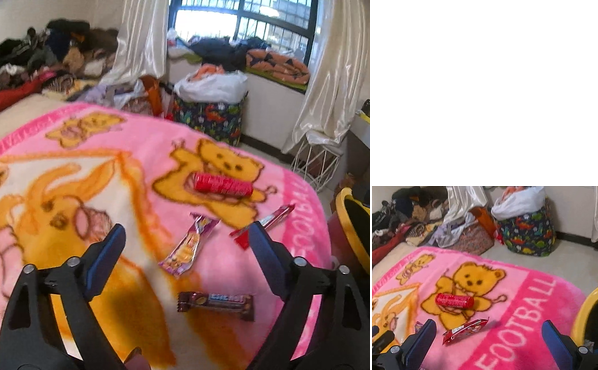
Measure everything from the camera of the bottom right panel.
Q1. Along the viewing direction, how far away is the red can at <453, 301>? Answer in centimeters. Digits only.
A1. 28.8

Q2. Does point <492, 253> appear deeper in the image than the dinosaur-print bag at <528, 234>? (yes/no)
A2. yes

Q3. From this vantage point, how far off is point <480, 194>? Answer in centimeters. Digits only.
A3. 139.5

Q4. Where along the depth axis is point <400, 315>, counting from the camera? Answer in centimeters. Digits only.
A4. 32.7

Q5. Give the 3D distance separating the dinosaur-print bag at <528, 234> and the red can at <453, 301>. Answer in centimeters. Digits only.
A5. 92.6

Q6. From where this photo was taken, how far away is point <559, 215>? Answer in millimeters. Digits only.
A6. 1097

